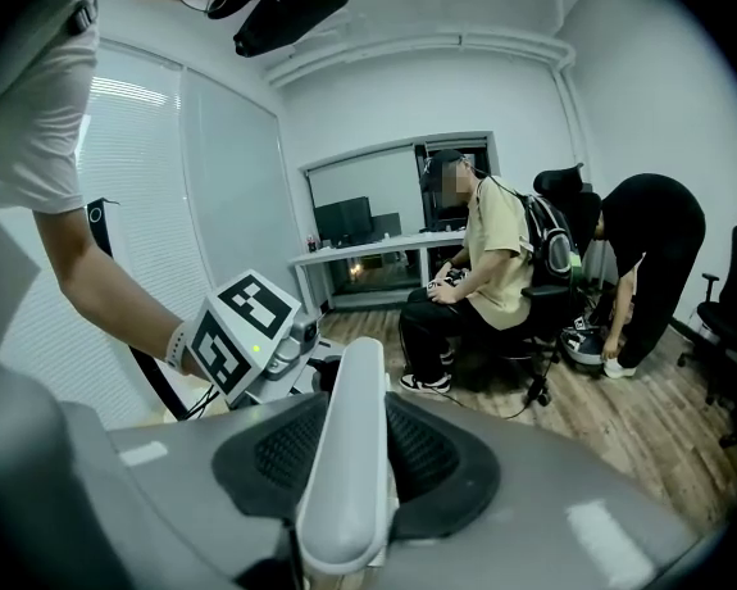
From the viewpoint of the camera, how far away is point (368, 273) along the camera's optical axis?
120.86 inches

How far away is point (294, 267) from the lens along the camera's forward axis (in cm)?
187.4

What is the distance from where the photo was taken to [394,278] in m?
2.849

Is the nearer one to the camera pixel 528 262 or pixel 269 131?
pixel 528 262

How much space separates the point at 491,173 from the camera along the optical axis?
1.781m

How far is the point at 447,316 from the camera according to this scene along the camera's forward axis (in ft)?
2.574

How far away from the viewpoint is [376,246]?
5.175 feet

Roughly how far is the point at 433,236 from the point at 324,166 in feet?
5.123

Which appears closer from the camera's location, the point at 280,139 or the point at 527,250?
the point at 527,250

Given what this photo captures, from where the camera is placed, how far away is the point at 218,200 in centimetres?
100.3

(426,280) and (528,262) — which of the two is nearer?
(528,262)

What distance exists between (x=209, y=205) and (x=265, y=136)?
1096 mm

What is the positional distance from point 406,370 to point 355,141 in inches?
88.29

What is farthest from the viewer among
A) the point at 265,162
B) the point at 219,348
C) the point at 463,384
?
the point at 265,162

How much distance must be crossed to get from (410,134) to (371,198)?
814mm

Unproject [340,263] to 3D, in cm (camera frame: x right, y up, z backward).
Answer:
(-43.1, 48.4, -294.2)

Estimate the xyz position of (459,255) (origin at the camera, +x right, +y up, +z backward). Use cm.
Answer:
(51.3, 22.0, -104.3)

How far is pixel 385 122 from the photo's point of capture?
1670 millimetres

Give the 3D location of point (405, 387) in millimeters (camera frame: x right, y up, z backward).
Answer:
(217, -529, -1043)

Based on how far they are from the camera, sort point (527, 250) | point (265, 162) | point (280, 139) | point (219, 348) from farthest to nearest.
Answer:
1. point (280, 139)
2. point (265, 162)
3. point (527, 250)
4. point (219, 348)

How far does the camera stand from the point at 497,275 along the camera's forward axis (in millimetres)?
693

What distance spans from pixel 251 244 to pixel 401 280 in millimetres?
1999

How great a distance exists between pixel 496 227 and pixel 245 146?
1849 mm
